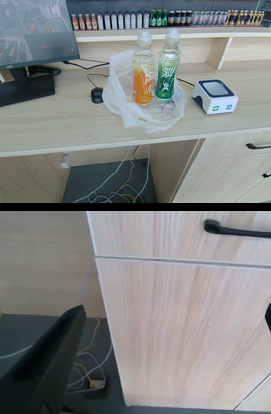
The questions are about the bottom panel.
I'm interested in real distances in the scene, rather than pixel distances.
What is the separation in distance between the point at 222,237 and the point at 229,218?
1.18 inches

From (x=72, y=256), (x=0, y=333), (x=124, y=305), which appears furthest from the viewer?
(x=0, y=333)

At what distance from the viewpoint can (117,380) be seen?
1.113 metres

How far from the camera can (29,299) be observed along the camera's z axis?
1258mm

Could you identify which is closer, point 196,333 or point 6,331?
point 196,333

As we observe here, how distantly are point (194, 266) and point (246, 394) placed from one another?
0.647 metres

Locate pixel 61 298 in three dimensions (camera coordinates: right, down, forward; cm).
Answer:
(-36.6, -7.1, 122.6)

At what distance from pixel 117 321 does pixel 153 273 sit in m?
0.159

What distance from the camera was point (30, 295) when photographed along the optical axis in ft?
4.046

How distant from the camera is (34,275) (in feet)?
3.698

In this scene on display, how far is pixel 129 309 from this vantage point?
48.3 centimetres

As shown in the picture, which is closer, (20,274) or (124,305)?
(124,305)

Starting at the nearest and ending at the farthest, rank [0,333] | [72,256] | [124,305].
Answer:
[124,305], [72,256], [0,333]

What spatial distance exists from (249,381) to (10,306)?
1.204 metres

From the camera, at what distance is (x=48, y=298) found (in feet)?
4.051

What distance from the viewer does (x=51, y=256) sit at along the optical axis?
1031 millimetres

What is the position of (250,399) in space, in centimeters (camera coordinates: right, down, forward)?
(44.9, 34.2, 85.9)

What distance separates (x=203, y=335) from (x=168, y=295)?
158mm

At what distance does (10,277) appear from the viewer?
3.759 ft

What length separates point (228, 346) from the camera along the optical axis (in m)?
0.561

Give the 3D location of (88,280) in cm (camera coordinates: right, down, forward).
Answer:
(-20.8, -14.7, 111.6)

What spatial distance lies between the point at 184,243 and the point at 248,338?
0.308m
